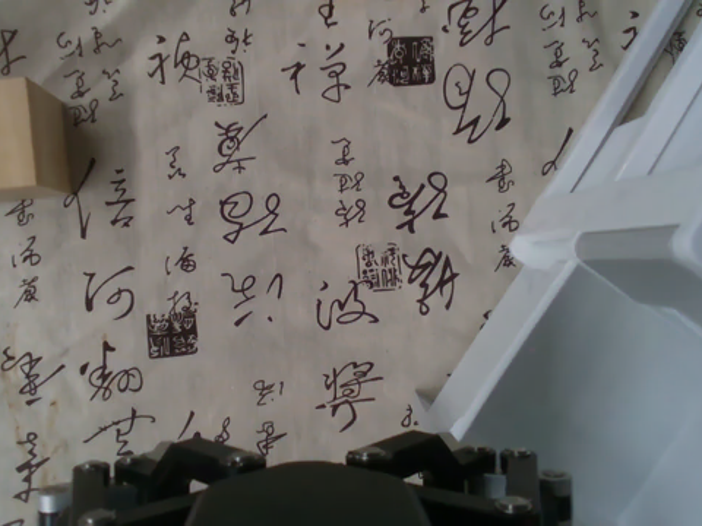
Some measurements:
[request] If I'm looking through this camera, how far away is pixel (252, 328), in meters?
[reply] 0.416 m.
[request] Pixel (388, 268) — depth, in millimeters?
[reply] 425 mm.
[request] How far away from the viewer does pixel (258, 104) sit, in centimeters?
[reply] 42.2 cm.
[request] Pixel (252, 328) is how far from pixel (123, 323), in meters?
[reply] 0.081 m.
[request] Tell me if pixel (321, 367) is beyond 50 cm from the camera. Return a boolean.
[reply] False
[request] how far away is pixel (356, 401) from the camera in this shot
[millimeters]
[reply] 420 mm.
